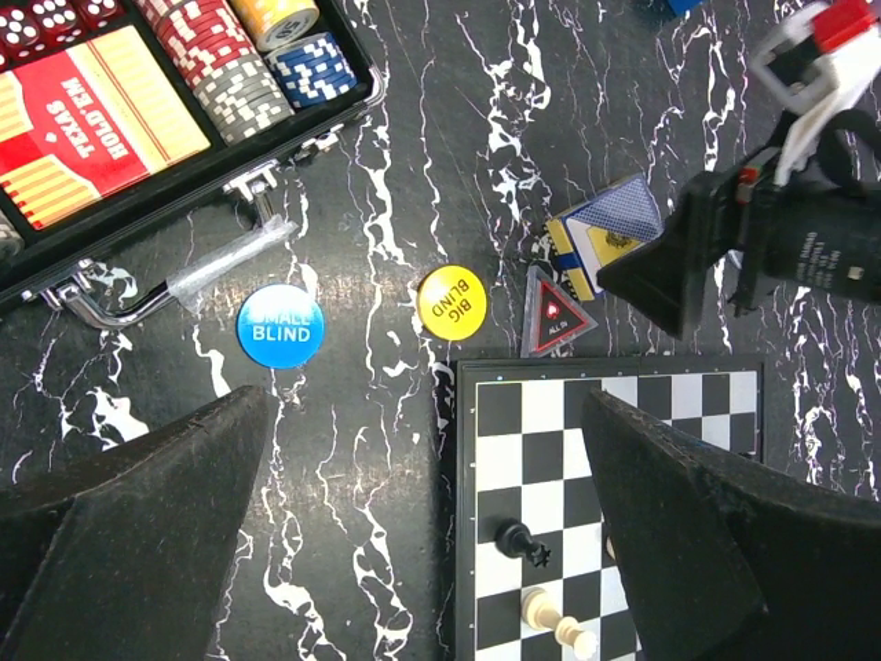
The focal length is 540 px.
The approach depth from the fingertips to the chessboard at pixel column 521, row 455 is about 9.2 cm.
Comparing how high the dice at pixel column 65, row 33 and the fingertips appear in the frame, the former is higher.
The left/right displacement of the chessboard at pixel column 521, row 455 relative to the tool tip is 6.4 cm to the right.
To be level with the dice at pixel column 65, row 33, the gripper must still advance 19.1 cm.
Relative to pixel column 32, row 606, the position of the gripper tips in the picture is higher.
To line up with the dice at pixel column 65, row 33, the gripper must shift left.
